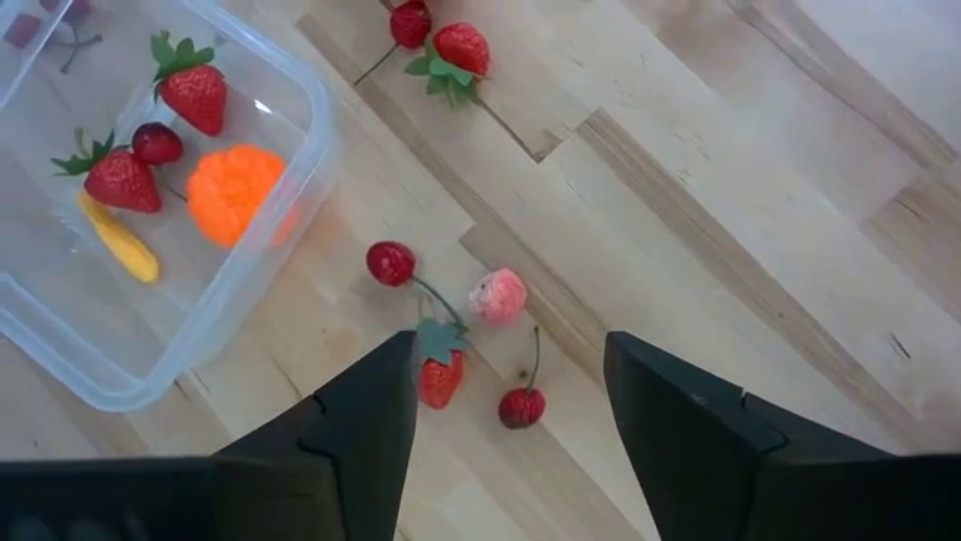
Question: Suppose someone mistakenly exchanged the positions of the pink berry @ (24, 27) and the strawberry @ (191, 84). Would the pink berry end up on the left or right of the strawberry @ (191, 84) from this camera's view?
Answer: Right

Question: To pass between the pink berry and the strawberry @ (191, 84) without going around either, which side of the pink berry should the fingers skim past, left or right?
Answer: Right

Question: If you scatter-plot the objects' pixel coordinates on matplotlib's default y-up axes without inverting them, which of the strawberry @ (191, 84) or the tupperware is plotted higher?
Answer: The tupperware

